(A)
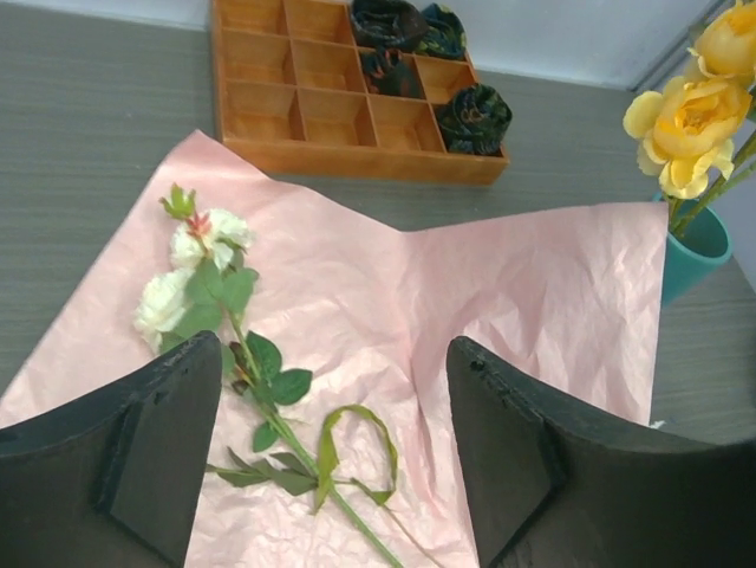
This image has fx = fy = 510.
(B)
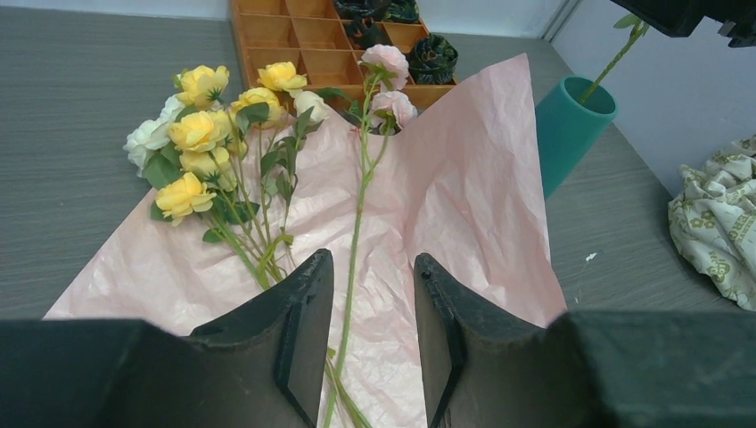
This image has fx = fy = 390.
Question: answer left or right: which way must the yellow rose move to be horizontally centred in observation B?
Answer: right

